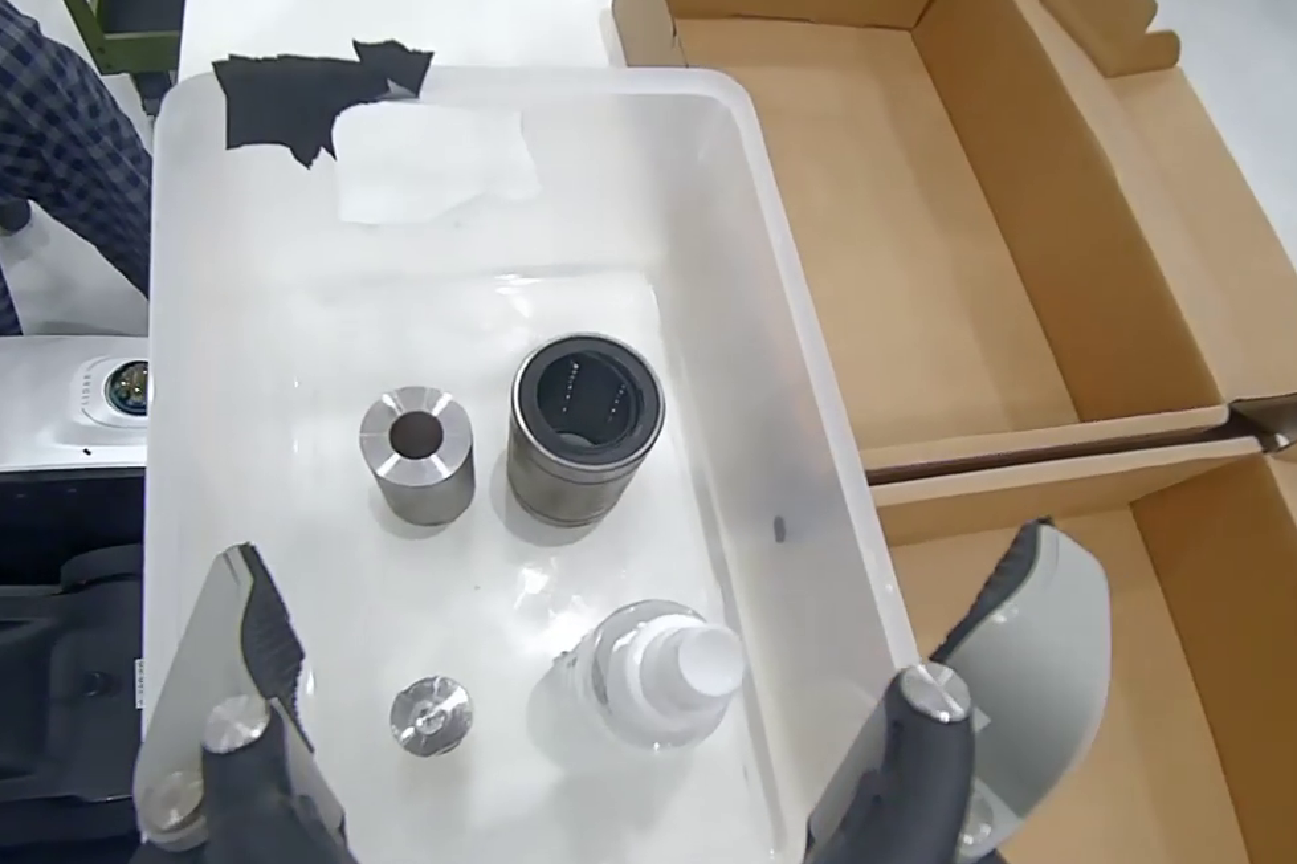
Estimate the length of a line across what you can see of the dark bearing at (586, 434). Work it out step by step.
Real span ≈ 5.0 cm
Endpoints: (512, 385), (638, 469)
Span in pixels = sqrt((638 - 512)^2 + (469 - 385)^2) = 151 px
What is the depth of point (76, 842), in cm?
49.6
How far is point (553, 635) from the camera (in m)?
0.258
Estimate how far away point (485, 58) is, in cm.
34.4
